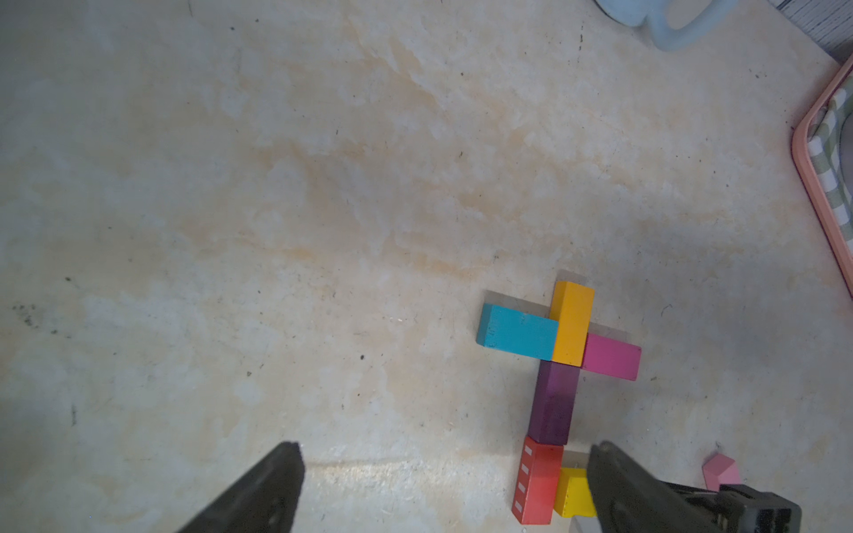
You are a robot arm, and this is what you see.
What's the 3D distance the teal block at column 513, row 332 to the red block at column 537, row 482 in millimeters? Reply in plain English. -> Straight line: 109 millimetres.
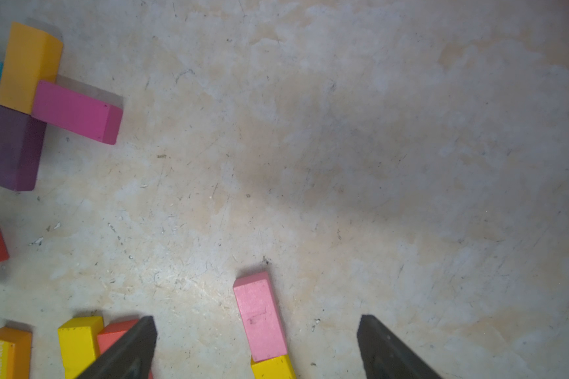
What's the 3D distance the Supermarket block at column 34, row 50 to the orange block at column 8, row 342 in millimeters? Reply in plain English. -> Straight line: 222 millimetres.
